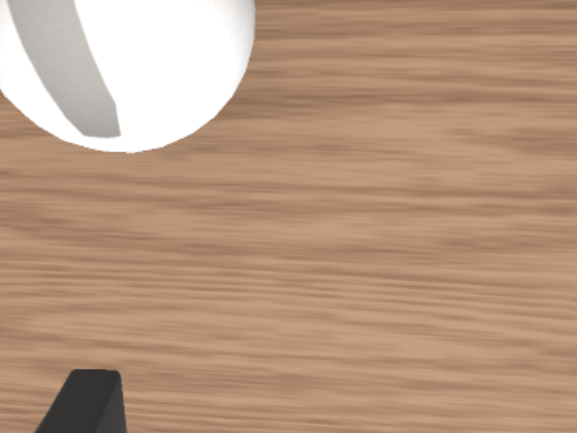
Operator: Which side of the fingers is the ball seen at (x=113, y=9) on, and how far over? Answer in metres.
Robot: left by 0.053 m
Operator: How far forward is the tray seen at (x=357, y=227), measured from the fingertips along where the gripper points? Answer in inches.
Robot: 2.6 in
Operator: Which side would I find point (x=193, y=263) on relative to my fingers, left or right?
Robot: left
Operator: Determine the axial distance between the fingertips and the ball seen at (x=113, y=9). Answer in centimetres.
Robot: 3.3 cm
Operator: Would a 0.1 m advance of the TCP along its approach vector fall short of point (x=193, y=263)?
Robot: no
